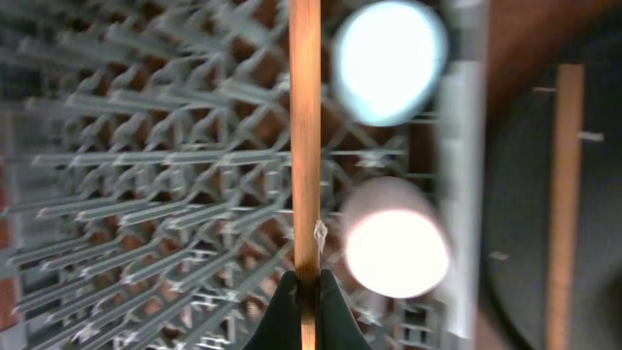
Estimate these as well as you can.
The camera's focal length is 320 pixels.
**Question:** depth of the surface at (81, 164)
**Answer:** Maybe 36.8 cm.

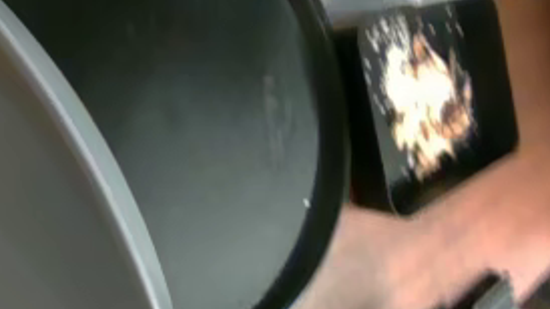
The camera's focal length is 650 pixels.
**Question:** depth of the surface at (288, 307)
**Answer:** Maybe 52.0 cm.

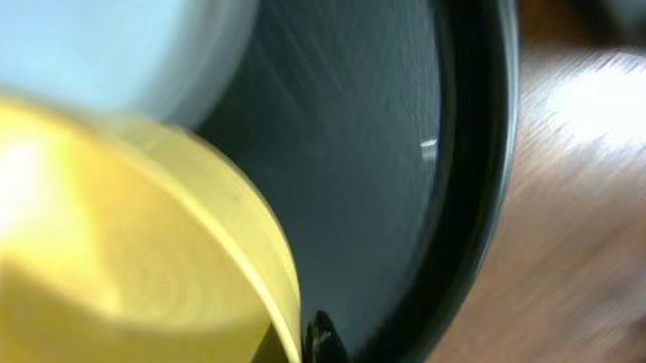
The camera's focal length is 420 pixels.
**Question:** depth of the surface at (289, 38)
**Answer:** Maybe 16.1 cm.

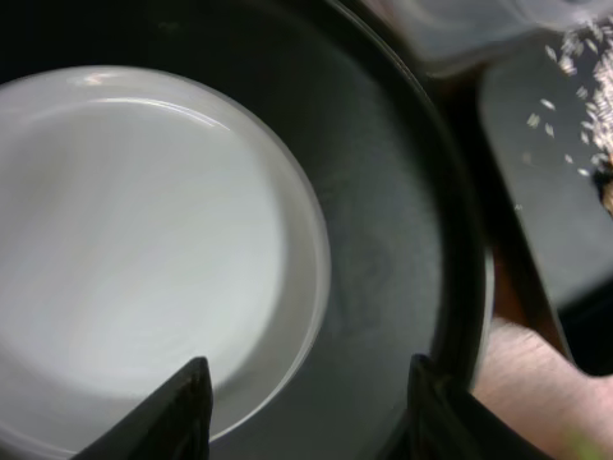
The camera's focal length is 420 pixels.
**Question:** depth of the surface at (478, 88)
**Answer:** Maybe 21.3 cm.

